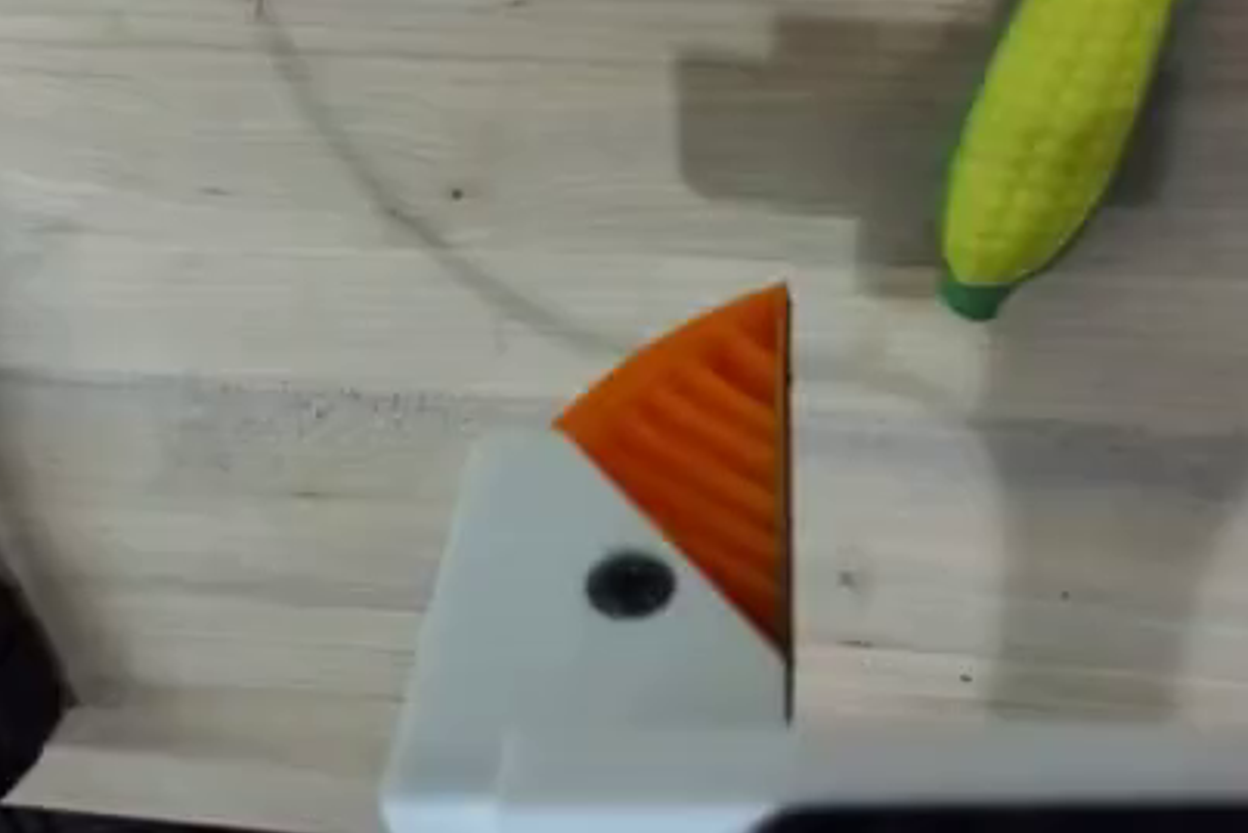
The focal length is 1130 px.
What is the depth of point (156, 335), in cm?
33.1
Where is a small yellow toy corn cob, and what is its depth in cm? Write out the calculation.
Position in the image: (1057, 94)
Endpoints: (984, 77), (1129, 140)
Apparent span = sqrt((1129 - 984)**2 + (140 - 77)**2) = 158 px
True span ~ 3.0 cm
Distance = focal length * true span / apparent span = 1130 * 3.0 / 158 = 21.5 cm
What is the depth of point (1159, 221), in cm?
27.8
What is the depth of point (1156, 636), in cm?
32.5
